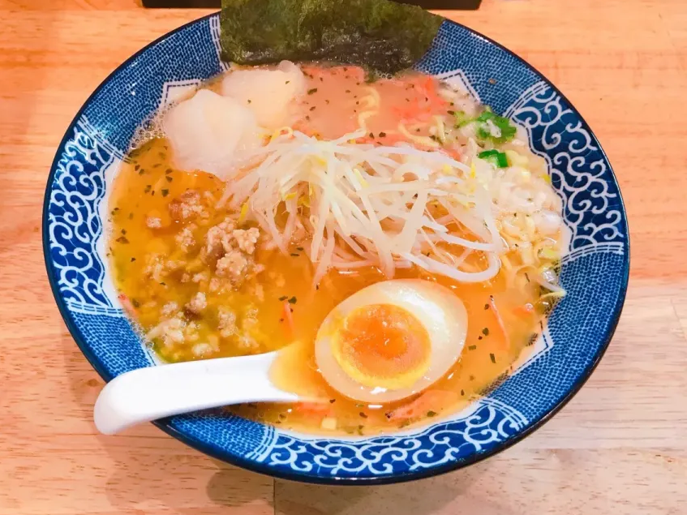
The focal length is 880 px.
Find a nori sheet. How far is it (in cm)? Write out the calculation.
Pixel: (316, 18)
Edge pixels: (222, 0), (431, 40)
Apparent size = sqrt((431 - 222)^2 + (40 - 0)^2) = 213 px
Physical size ≈ 9.9 cm
Distance from the camera = focal length * physical size / apparent size = 880 * 9.9 / 213 = 40.9 cm
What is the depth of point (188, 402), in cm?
28.0
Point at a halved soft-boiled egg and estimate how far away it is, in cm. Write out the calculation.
Pixel: (392, 340)
Edge pixels: (319, 367), (465, 311)
Apparent size = sqrt((465 - 319)^2 + (367 - 311)^2) = 156 px
Physical size ≈ 5.8 cm
Distance from the camera = focal length * physical size / apparent size = 880 * 5.8 / 156 = 32.7 cm
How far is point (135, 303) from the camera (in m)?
0.333
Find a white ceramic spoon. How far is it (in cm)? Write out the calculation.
Pixel: (186, 389)
Edge pixels: (95, 405), (309, 399)
Apparent size = sqrt((309 - 95)^2 + (405 - 399)^2) = 214 px
Physical size ≈ 6.9 cm
Distance from the camera = focal length * physical size / apparent size = 880 * 6.9 / 214 = 28.4 cm
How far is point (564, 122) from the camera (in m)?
0.367
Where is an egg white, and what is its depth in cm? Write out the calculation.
Pixel: (422, 309)
Edge pixels: (320, 369), (463, 306)
Apparent size = sqrt((463 - 320)^2 + (369 - 306)^2) = 156 px
Physical size ≈ 5.9 cm
Distance from the camera = focal length * physical size / apparent size = 880 * 5.9 / 156 = 33.3 cm
